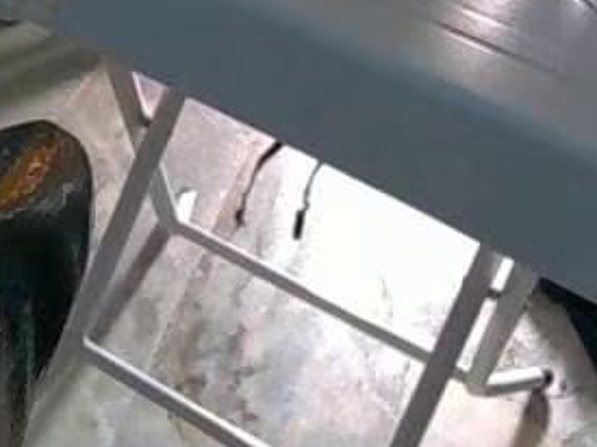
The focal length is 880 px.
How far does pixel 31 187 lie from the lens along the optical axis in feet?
0.275

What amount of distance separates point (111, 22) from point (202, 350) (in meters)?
0.858

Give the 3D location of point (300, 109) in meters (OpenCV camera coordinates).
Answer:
(0.001, -0.033, 0.255)

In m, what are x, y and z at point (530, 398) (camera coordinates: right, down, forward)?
(0.297, 0.221, 1.153)

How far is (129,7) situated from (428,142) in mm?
101

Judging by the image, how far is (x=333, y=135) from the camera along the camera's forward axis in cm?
25.4

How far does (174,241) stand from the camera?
122.9 centimetres

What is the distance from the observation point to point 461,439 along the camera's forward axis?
3.551ft

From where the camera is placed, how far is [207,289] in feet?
3.858

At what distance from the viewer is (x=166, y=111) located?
0.818 metres

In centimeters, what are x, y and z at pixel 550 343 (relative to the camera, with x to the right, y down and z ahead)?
(34.6, 16.4, 123.2)

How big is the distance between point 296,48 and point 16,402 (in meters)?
0.182

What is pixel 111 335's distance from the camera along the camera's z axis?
1.087 meters

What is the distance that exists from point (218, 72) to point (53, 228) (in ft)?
0.601

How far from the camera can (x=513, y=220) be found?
241mm

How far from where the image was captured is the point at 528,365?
1194 millimetres
